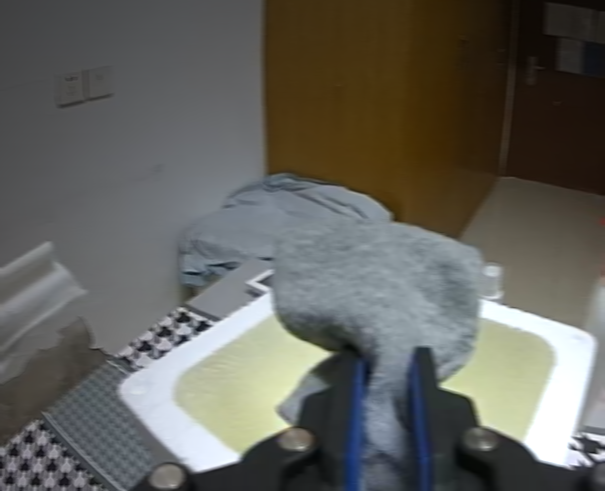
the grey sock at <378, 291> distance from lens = 0.12 metres
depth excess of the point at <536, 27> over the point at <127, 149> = 1.69 metres
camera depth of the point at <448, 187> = 1.95 metres
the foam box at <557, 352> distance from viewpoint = 0.18 metres
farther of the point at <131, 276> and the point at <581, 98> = the point at <581, 98>
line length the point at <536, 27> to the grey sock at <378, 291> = 3.79 metres
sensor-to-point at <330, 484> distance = 0.07 metres
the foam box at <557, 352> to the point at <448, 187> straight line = 1.89 metres
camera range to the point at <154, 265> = 1.31 metres
